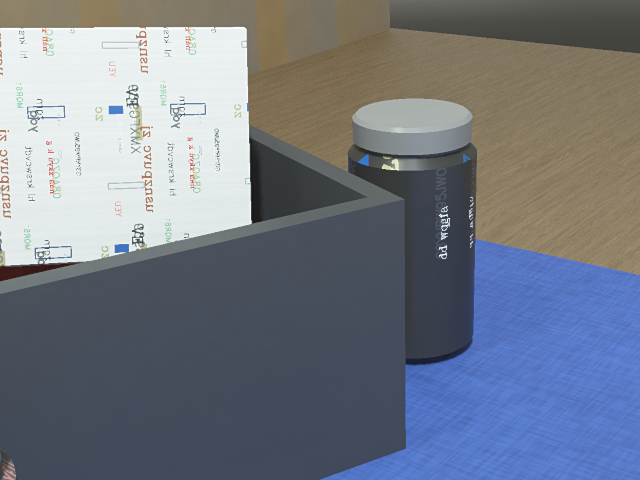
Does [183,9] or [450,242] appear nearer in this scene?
[450,242]

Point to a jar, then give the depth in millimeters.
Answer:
[437,212], 540 millimeters

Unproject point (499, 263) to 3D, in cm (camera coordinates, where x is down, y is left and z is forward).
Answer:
(1.5, -11.3, 69.5)

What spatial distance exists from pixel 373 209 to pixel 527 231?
2483mm

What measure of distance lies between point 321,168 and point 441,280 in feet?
0.321

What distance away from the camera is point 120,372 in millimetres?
413

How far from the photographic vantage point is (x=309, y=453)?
0.472 meters

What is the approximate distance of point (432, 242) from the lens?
545mm

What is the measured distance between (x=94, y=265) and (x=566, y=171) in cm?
304.9

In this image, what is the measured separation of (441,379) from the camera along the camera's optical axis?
558 millimetres

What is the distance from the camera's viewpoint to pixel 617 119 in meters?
3.840

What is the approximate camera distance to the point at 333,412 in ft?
1.546

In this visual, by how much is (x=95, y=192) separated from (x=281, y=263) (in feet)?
0.293

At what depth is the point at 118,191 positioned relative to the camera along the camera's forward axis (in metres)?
0.465

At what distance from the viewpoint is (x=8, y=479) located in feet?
1.078

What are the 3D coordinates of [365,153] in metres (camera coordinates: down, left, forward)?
(-0.043, -0.023, 0.545)

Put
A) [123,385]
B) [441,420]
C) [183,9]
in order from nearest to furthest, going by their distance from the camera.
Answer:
[123,385] → [441,420] → [183,9]

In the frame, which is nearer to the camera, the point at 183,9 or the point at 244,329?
the point at 244,329
